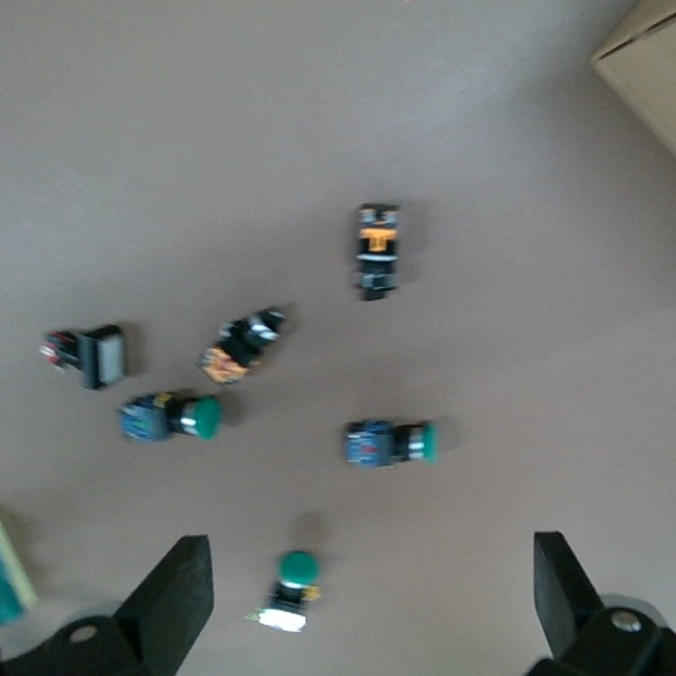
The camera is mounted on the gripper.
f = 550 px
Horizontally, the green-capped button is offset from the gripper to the left.
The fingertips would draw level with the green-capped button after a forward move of 34 cm.
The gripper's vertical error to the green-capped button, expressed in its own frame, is 21 cm down.
